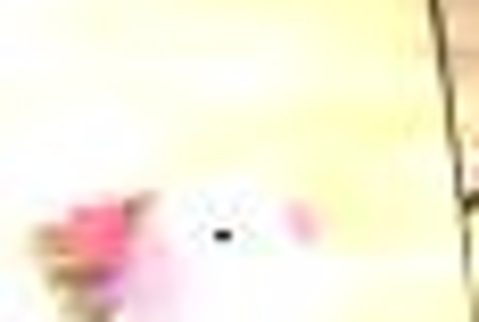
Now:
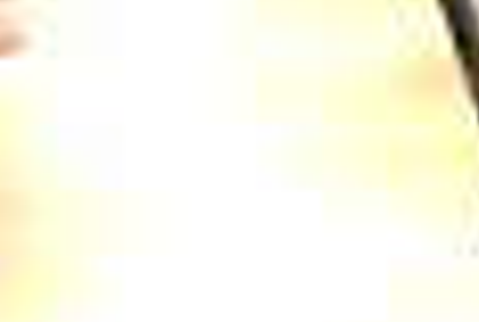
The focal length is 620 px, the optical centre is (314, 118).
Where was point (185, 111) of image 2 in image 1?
[256, 125]
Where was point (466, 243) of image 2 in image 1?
[431, 260]
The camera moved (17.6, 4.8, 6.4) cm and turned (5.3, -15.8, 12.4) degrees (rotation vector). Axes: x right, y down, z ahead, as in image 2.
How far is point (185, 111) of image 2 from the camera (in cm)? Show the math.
Match in image 1: (256, 125)
Lens distortion: small
Without the rotation = (256, 125) rotated by (-5.3, 15.8, -12.4) degrees = (437, 177)
Disparity in x = 437 − 185 = 252 px
Pixels from centre = 437 − 314 = 123 px
Depth = (focal length × move right − pixels from centre × move ahead) / disparity = (620 × 17.6 − 123 × 6.4) / 252 = (10912 − 787.2) / 252 = 10124.8 / 252 = 40.2 cm
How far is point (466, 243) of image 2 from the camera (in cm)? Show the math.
Match in image 1: (431, 260)
Lens distortion: small
Without the rotation = (431, 260) rotated by (-5.3, 15.8, -12.4) degrees = (667, 288)
Disparity in x = 667 − 466 = 201 px
Pixels from centre = 667 − 314 = 353 px
Depth = (focal length × move right − pixels from centre × move ahead) / disparity = (620 × 17.6 − 353 × 6.4) / 201 = (10912 − 2259.2) / 201 = 8652.8 / 201 = 43.0 cm
